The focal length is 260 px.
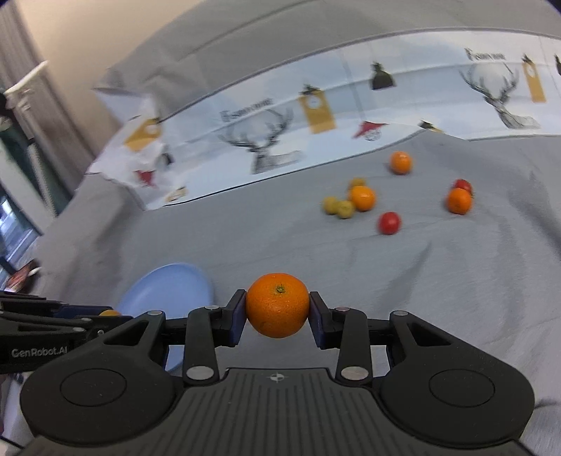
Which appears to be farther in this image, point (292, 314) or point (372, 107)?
point (372, 107)

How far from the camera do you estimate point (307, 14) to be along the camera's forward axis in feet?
1.327

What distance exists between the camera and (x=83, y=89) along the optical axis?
2.299 feet

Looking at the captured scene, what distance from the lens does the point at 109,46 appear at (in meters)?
0.586

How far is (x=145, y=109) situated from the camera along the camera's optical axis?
542 mm

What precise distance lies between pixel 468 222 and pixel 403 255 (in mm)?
109

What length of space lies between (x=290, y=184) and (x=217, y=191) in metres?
0.176

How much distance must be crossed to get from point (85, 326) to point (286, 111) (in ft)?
1.844

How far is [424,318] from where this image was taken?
23.0 cm

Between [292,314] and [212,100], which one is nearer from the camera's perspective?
[292,314]

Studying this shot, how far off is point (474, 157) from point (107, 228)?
70.4cm

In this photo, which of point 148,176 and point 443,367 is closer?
point 443,367

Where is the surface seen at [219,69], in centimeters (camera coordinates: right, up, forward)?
(-13.7, 38.5, 51.0)

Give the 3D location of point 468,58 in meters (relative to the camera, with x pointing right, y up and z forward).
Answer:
(0.419, 0.391, 0.360)

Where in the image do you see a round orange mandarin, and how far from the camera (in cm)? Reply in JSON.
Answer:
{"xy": [277, 310], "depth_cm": 12.0}

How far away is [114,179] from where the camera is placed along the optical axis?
0.521 meters

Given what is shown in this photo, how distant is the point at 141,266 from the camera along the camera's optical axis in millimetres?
474

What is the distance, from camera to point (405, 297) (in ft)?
0.838
